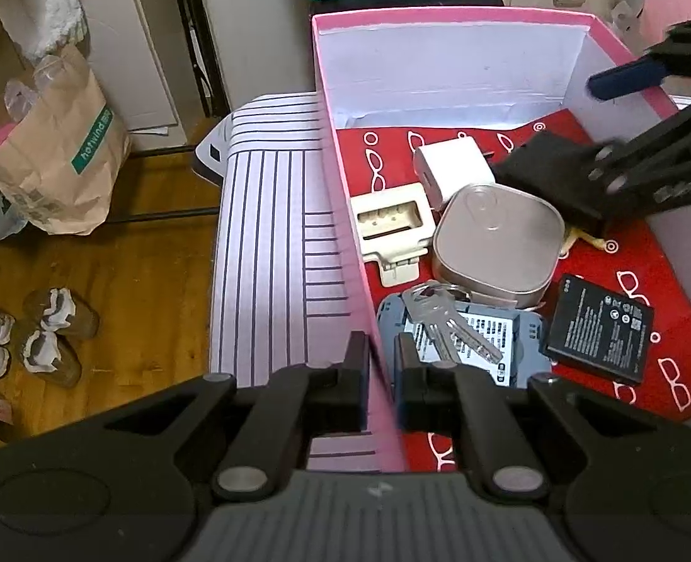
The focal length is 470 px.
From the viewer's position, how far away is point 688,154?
148mm

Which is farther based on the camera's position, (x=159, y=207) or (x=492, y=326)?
(x=159, y=207)

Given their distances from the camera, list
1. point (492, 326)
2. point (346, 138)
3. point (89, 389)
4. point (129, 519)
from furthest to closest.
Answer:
point (89, 389) → point (346, 138) → point (492, 326) → point (129, 519)

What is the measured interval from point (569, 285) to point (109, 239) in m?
1.17

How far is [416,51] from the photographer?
0.945ft

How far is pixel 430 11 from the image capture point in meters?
0.26

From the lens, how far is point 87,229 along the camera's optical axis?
3.070 feet

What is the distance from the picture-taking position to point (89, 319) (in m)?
1.00

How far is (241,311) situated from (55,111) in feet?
2.59

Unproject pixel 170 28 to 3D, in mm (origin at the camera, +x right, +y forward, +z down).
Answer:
(-466, 1028, -636)

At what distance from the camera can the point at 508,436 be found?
70 mm

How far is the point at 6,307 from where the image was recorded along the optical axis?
1.03m

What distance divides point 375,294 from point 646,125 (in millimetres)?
208

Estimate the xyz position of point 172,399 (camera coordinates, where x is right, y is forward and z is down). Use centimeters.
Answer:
(-3.1, 7.9, 2.2)

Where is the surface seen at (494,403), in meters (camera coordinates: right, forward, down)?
(0.027, 0.082, 0.023)

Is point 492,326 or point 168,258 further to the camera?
point 168,258

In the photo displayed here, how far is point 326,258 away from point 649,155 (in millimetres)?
198

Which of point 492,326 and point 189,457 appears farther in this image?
point 492,326

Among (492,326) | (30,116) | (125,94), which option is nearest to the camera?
(492,326)

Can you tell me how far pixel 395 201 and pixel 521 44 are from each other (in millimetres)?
154

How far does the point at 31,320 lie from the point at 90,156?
0.44 meters

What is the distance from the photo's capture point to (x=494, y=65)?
0.991 feet

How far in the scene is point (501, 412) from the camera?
7.8 centimetres
